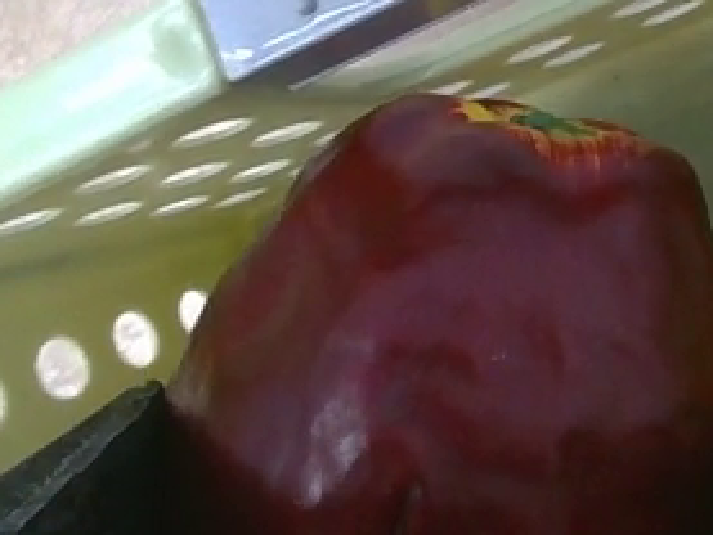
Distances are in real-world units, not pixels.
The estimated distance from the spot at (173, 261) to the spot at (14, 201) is 5.4 cm.
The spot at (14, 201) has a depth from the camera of 12.7 cm.
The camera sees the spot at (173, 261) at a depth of 18.0 cm.
